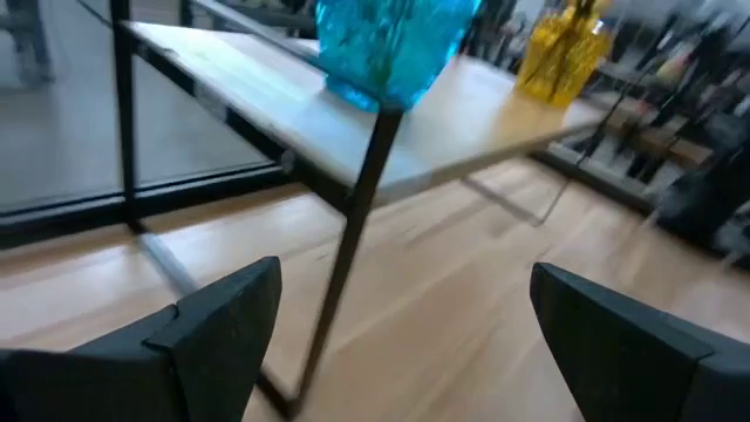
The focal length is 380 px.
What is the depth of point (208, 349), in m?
0.069
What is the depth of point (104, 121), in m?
2.116
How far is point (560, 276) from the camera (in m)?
0.093
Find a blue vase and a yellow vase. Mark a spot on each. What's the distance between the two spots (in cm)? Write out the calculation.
Blue vase: at (389, 39), depth ≈ 18.8 cm
Yellow vase: at (571, 40), depth ≈ 35.3 cm
Offset across the image ≈ 19.1 cm
Depth offset = 35.3 - 18.8 = 16.5 cm
Total distance = √(offset across the image² + depth offset²) = √(19.1² + 16.5²) = 25.2 cm
